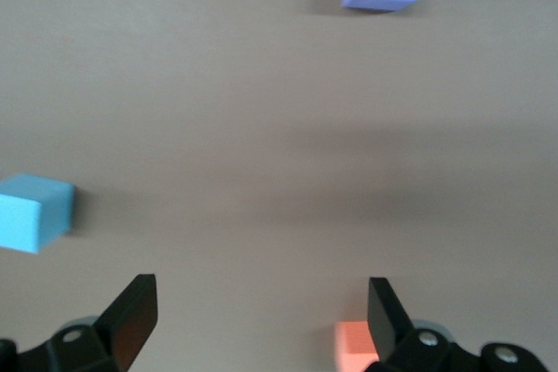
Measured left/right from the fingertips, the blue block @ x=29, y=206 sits 25.5 centimeters to the left.
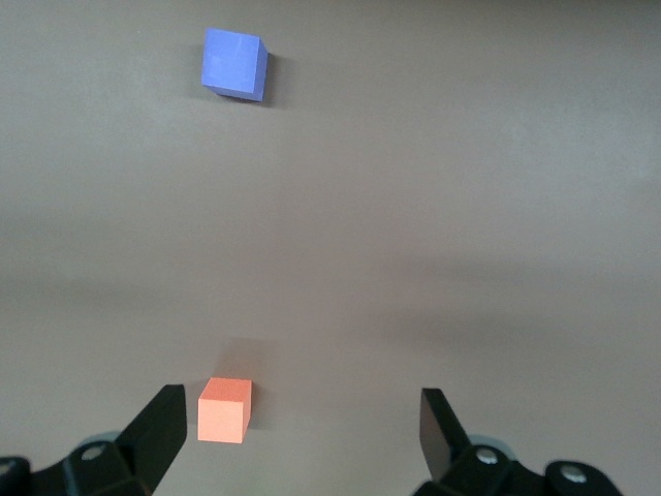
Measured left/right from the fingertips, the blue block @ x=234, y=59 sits 9.5 centimeters to the left.
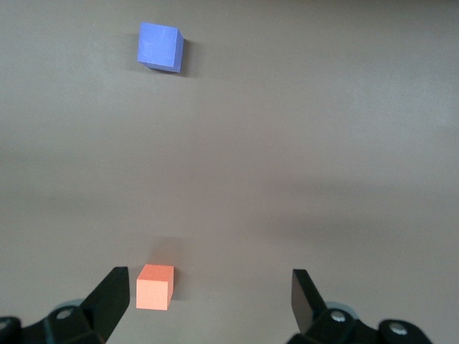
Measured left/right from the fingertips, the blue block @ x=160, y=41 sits 10.0 centimeters to the left.
